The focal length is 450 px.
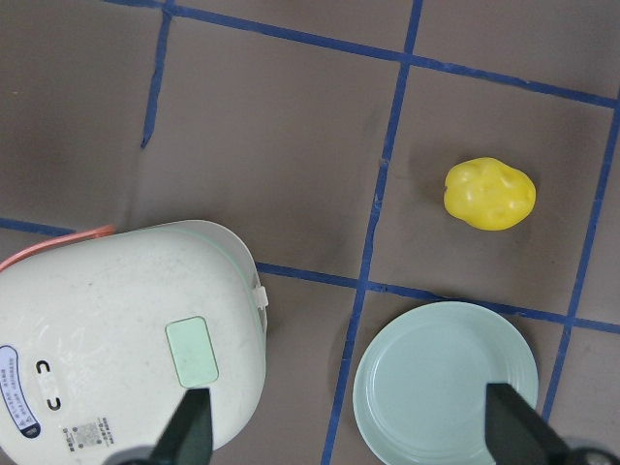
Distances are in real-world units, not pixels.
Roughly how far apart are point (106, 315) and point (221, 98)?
0.845 feet

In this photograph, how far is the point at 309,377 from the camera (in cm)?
49.0

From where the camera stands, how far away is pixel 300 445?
49.7 cm

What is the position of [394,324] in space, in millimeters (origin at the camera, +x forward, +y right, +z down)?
(471, 83, 100)

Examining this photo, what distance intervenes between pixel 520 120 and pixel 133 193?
413mm

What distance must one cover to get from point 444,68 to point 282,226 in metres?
0.24

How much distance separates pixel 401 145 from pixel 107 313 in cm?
32.3

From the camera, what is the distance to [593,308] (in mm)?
500

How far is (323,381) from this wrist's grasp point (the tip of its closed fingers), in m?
0.35

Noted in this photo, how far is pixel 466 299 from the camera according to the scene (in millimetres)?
491

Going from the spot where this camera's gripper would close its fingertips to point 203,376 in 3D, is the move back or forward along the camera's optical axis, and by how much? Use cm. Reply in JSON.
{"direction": "forward", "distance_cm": 13.4}

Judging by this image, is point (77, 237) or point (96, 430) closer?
point (96, 430)

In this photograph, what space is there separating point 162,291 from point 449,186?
11.60 inches

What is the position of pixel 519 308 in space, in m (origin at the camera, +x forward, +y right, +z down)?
(0.496, 0.226, 0.088)

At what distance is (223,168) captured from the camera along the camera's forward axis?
462 mm

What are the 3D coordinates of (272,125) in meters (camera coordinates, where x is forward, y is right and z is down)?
(0.461, -0.044, -0.107)

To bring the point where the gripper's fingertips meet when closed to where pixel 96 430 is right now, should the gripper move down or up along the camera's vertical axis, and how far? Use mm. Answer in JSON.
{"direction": "down", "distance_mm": 71}

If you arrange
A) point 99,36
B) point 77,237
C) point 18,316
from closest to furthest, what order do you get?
1. point 18,316
2. point 77,237
3. point 99,36

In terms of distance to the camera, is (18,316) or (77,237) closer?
(18,316)

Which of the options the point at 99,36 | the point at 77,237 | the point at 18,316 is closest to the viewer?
the point at 18,316

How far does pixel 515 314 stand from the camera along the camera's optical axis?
1.627ft

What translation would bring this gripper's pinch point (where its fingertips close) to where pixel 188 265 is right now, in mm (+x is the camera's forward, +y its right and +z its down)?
(129, -93, -37)

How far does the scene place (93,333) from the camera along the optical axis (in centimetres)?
28.4

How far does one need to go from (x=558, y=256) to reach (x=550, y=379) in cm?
14.1

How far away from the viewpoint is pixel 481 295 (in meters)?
0.49

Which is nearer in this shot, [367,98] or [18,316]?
[18,316]

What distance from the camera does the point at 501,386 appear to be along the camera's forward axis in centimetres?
14.2
